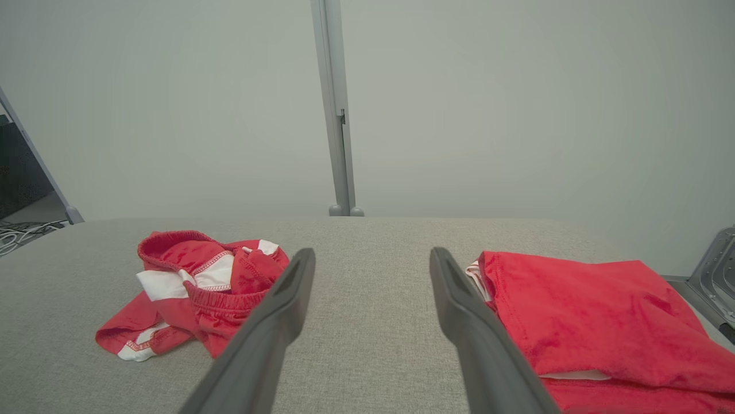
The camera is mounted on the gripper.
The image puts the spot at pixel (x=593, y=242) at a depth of 41.6 centimeters.
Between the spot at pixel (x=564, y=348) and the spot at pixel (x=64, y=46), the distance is 121.5 centimeters.
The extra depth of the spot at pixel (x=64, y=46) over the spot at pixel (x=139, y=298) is 37.7 centimeters.
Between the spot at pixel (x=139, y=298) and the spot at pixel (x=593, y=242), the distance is 61.6 centimeters.
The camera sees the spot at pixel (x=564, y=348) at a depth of 21.8 centimeters.
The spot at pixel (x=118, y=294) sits 34.2 centimeters from the camera.
